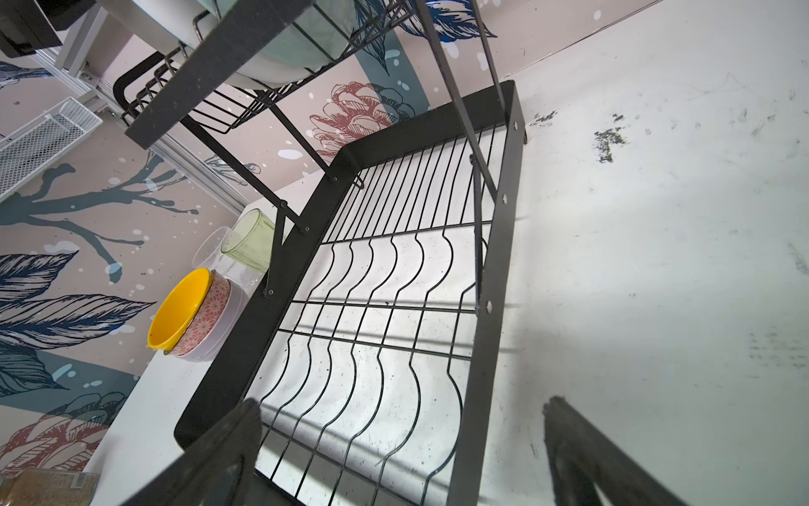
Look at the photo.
Sliding the yellow bowl at 178,310 straight sideways out of the frame, which way is the shorter trip, right or left? Left.
Suppose a toy car drives from the pink-patterned bowl at 215,301 straight to the photo's right side. Does it have to cross the middle of the photo? Yes.
If the image were cropped to keep only x < width / 2, would the pink-patterned bowl at 215,301 be cut out? No.
